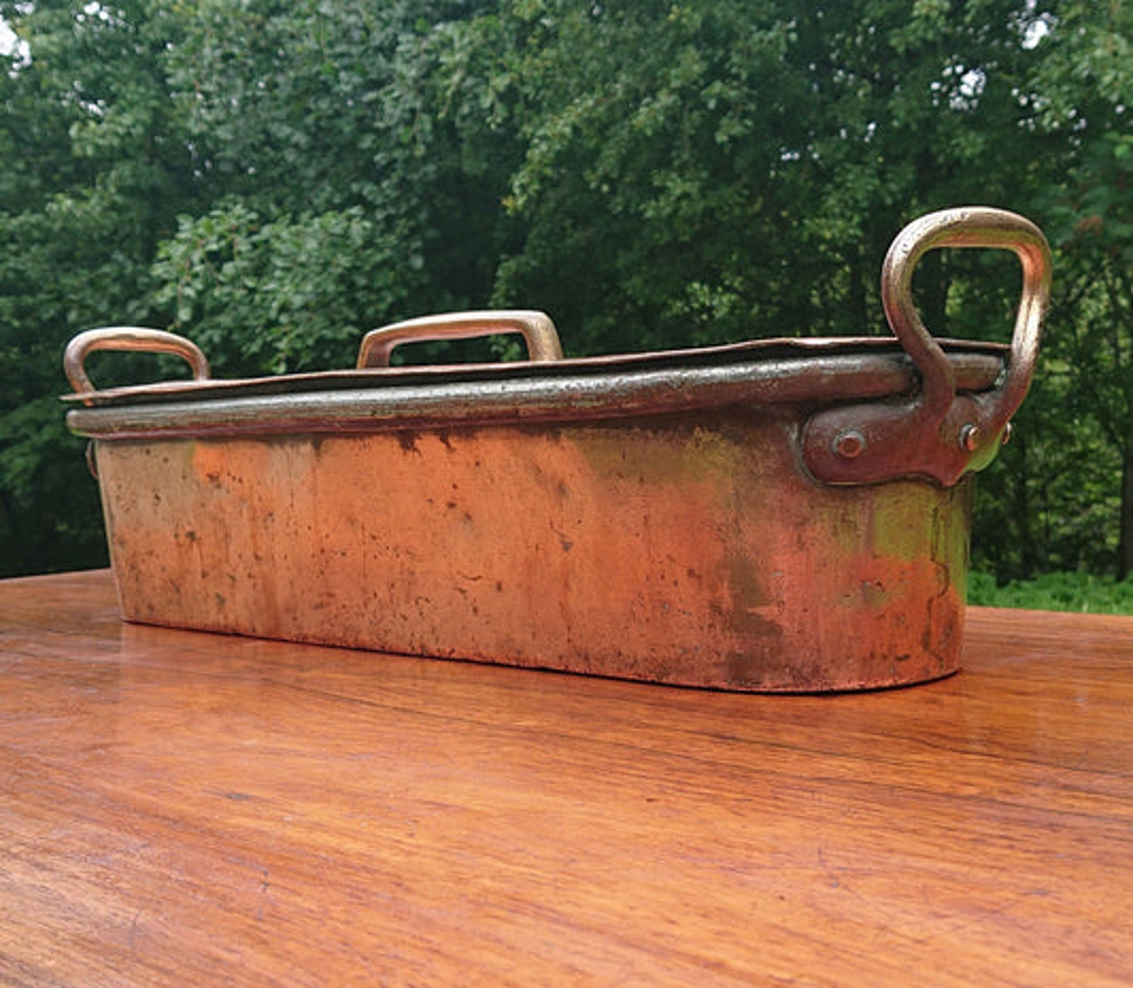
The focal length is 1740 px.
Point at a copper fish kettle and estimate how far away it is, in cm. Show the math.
Position in the image: (577, 498)
Edge pixels: (109, 515), (993, 455)
Apparent size = sqrt((993 - 109)^2 + (515 - 455)^2) = 886 px
True size: about 38.1 cm
Depth = focal length * true size / apparent size = 1740 * 38.1 / 886 = 74.8 cm
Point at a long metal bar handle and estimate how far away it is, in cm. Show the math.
Position in the image: (938, 404)
Edge pixels: (870, 483), (1017, 215)
Apparent size = sqrt((1017 - 870)^2 + (483 - 215)^2) = 306 px
True size: about 12.1 cm
Depth = focal length * true size / apparent size = 1740 * 12.1 / 306 = 68.8 cm
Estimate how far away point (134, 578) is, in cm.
94.9
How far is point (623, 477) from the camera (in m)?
0.74
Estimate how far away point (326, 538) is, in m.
0.85
